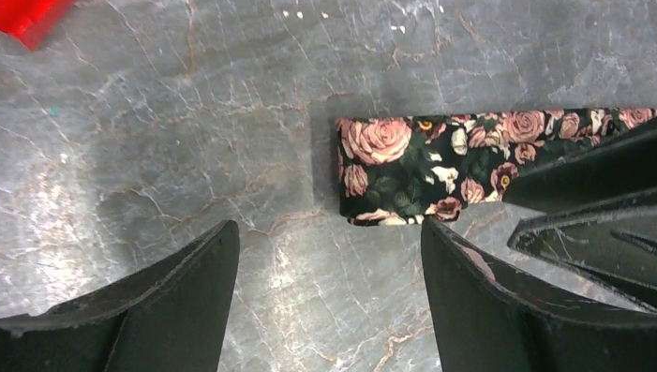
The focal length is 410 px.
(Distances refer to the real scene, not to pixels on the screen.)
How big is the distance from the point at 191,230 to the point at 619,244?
17.2 cm

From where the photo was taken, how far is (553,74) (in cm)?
27.7

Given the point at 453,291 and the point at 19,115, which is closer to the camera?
the point at 453,291

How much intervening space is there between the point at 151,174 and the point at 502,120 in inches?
8.03

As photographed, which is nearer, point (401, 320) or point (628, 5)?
point (401, 320)

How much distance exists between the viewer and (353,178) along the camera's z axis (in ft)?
0.595

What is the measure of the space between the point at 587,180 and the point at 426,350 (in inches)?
5.30

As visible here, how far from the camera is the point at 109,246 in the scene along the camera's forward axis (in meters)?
0.168

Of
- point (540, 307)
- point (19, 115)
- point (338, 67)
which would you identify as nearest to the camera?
point (540, 307)

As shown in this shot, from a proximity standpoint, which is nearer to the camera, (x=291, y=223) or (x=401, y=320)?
(x=291, y=223)

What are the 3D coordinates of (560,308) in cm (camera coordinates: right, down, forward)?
(4.0, 2.1, 7.0)

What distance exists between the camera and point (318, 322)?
0.693ft

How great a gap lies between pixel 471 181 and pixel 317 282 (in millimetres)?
106

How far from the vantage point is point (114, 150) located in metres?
0.167

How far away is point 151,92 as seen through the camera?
6.73 inches

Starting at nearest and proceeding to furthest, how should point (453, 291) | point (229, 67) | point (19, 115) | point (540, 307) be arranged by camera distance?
point (540, 307) < point (453, 291) < point (19, 115) < point (229, 67)

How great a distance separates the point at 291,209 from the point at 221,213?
3.4 centimetres

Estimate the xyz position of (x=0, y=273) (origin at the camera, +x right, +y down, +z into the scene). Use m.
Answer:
(-0.124, 0.033, 0.153)

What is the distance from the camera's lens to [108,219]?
0.167m

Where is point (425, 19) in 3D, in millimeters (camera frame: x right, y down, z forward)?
(56, -95, 228)

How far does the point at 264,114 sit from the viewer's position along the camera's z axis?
19.2cm

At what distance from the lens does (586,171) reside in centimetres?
16.9

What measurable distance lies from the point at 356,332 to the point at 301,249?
5.8cm
